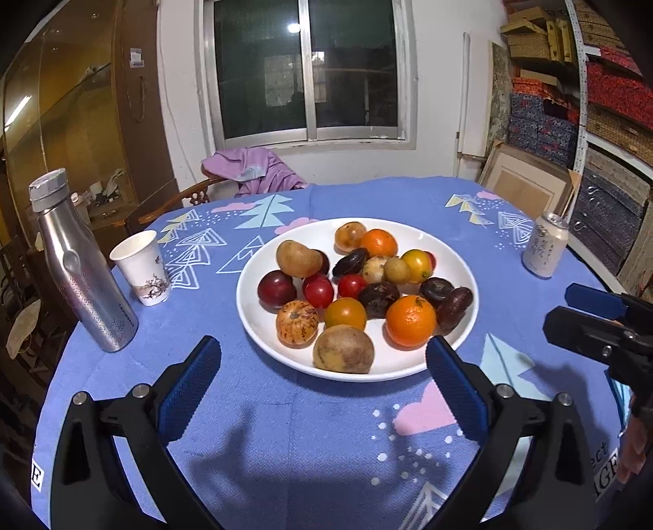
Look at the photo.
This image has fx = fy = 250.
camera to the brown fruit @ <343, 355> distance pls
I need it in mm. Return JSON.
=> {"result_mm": 164}
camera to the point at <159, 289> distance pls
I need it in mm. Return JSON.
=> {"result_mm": 280}
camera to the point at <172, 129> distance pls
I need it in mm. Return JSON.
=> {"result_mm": 1027}
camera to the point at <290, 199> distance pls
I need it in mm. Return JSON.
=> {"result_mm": 501}
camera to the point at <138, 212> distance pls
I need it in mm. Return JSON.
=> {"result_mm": 822}
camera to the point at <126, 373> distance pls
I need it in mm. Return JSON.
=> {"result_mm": 194}
